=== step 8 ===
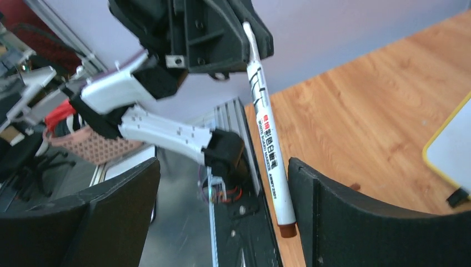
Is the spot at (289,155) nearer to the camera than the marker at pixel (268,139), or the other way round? the marker at pixel (268,139)
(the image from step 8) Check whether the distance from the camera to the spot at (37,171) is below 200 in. yes
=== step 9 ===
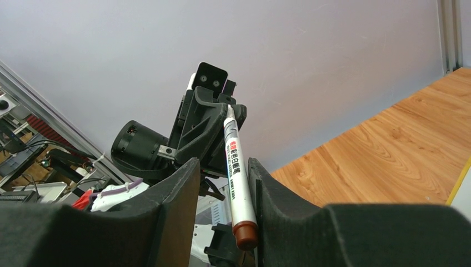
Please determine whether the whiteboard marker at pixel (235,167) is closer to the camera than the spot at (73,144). yes
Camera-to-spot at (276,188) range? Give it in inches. 3.8 in
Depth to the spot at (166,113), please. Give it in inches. 26.0 in
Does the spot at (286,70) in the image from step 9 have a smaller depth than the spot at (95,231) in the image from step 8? no
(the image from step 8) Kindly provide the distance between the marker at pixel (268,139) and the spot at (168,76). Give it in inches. 8.8 in
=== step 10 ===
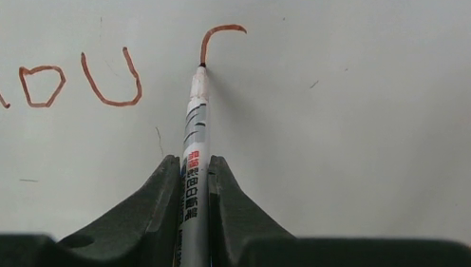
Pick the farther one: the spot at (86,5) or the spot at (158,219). the spot at (86,5)
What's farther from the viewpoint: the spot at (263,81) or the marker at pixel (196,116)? the spot at (263,81)
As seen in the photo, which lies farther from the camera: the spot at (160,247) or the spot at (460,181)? the spot at (460,181)
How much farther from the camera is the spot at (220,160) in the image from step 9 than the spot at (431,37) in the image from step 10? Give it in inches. 1.4 in
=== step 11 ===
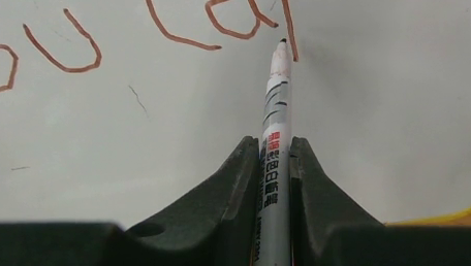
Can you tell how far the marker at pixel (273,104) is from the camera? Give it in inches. 6.3 in
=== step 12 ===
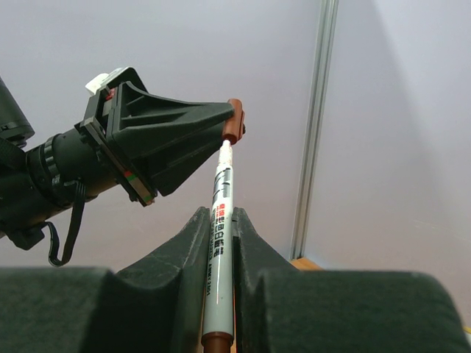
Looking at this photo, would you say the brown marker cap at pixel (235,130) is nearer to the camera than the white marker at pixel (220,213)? no
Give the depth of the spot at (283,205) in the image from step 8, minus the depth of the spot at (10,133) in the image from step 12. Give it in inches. -4.5 in
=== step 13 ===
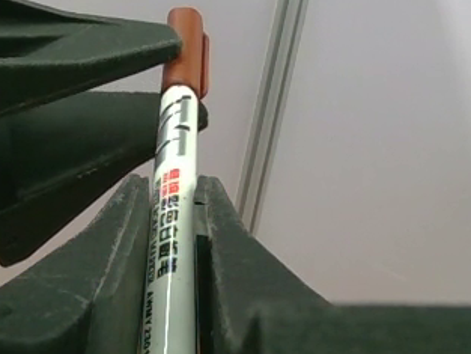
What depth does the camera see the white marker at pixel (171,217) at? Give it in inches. 5.1 in
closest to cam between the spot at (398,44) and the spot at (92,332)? the spot at (92,332)
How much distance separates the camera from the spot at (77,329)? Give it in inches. 2.6 in
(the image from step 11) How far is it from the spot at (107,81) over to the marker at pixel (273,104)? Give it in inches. 4.3 in
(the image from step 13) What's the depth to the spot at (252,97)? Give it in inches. 36.0 in
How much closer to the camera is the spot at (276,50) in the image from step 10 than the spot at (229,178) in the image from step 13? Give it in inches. 29.0 in
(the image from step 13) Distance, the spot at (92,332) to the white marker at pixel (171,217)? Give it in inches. 2.4 in
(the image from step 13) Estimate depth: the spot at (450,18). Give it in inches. 29.7 in
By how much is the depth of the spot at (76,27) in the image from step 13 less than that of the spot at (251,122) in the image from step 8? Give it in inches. 19.9 in
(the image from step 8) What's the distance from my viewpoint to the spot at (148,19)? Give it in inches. 10.3 in
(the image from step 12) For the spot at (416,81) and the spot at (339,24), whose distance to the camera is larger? the spot at (339,24)
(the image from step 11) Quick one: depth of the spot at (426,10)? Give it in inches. 7.5 in
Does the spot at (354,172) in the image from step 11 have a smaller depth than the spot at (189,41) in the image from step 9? yes
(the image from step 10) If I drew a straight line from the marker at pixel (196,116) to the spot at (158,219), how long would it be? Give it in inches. 3.1 in
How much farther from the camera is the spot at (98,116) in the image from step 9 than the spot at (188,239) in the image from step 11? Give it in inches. 22.4 in
